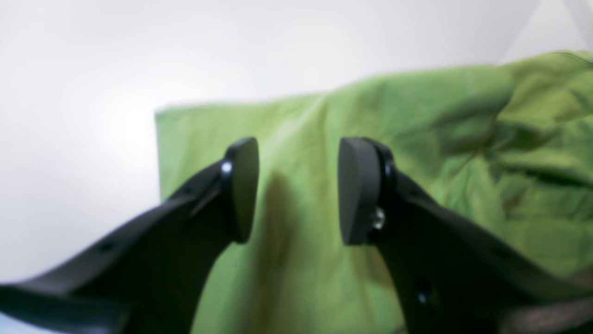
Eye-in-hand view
Question: Length of the straight line joining the surface at column 242, row 283 and the surface at column 234, row 120? Measure in centimetres. Round it.
Answer: approximately 10 centimetres

Question: distance from camera to the surface at column 242, row 283? Measure in centimetres. Round it.
Answer: approximately 14 centimetres

Question: Estimate the distance between the camera and the surface at column 384, row 23. Measure in centimetres. Round it.
Answer: approximately 21 centimetres

Question: The surface at column 230, row 102 or the surface at column 412, row 309: which one is nearer the camera?
Answer: the surface at column 412, row 309

Question: If you measured from the camera, would the surface at column 46, row 235 or the surface at column 167, row 73 be closer?
Answer: the surface at column 46, row 235

Question: Any idea how far the surface at column 384, row 23 is from the surface at column 167, row 73? Measure in centimetres. Round it.
Answer: approximately 18 centimetres

Question: Looking at this photo, what's the depth of the surface at column 234, row 120? Measure in centimetres. Round it.
Answer: approximately 16 centimetres

